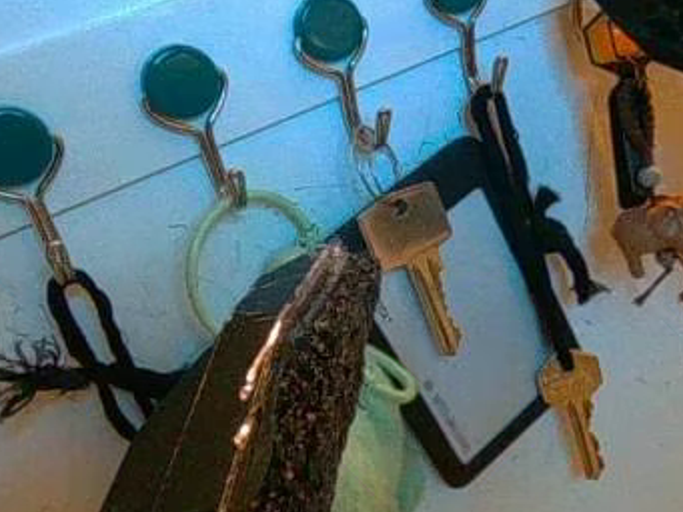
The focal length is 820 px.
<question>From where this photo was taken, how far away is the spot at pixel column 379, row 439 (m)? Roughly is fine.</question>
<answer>0.23 metres.</answer>
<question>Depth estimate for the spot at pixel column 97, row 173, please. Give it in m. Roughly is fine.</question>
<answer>0.21 metres.</answer>
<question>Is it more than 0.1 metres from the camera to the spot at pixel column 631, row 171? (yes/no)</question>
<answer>Yes.</answer>
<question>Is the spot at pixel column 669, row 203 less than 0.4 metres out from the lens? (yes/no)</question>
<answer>Yes.</answer>
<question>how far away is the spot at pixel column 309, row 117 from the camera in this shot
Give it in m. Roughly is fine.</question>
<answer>0.23 metres.</answer>
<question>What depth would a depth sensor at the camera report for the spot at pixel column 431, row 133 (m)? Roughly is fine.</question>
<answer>0.25 metres.</answer>
